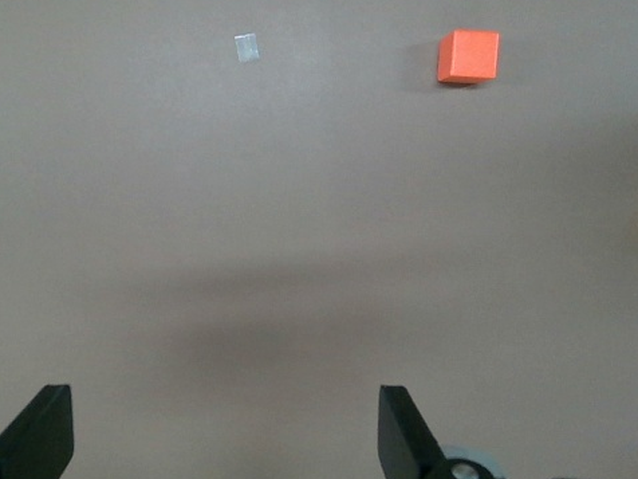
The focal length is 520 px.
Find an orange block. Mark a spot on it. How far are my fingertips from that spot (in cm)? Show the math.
Where the fingertips would meet: at (227, 396), depth ≈ 16.4 cm
Orange block: at (468, 52), depth ≈ 54.7 cm
Ahead = object depth - fingertip depth = 54.7 - 16.4 = 38.3 cm
Right of the fingertips ≈ 23.1 cm
Down from the fingertips ≈ -21.8 cm
Total distance = √(ahead² + right² + down²) = √(38.3² + 23.1² + (-21.8)²) = 49.8 cm
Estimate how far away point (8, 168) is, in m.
0.621
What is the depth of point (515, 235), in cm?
61.9
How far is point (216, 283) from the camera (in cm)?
63.3
